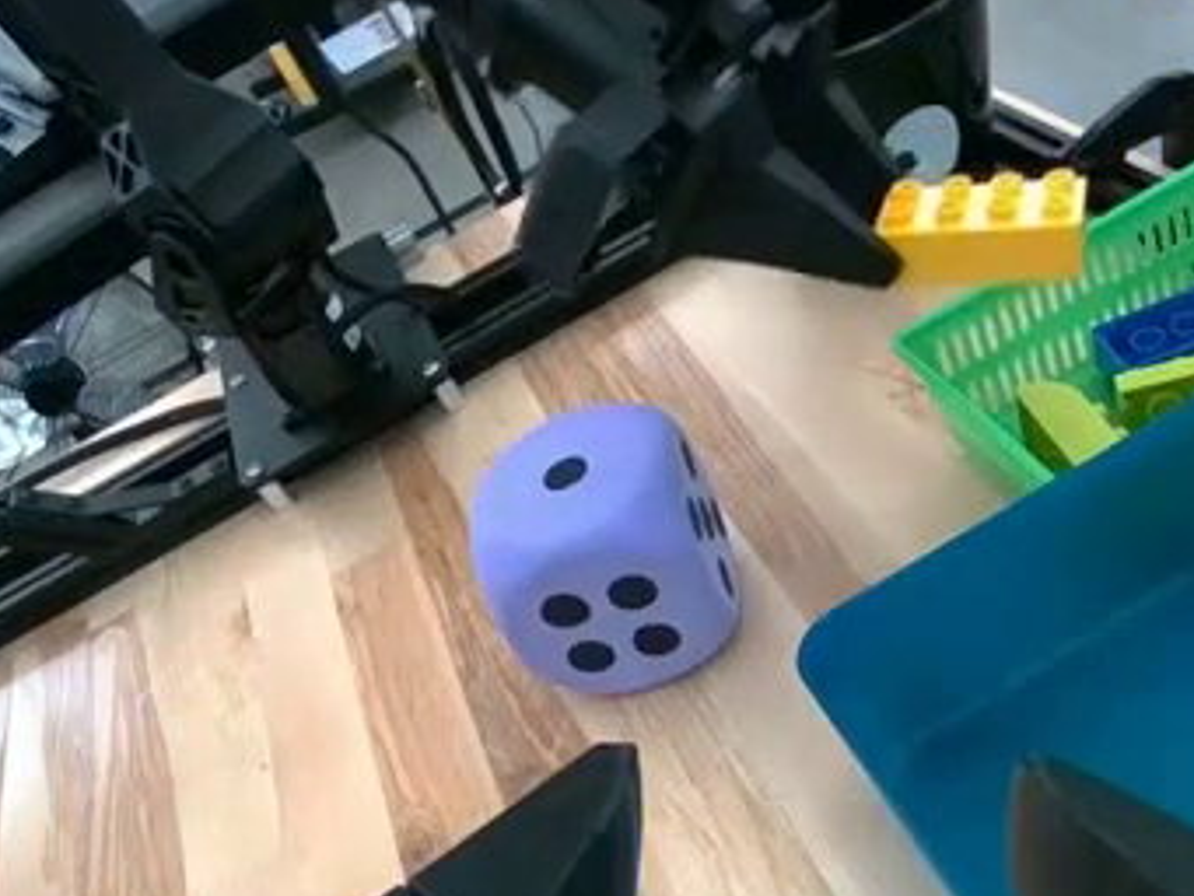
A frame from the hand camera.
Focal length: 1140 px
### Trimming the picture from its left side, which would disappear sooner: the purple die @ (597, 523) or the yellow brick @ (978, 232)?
the purple die

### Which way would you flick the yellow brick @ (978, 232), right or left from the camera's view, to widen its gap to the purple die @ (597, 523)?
right

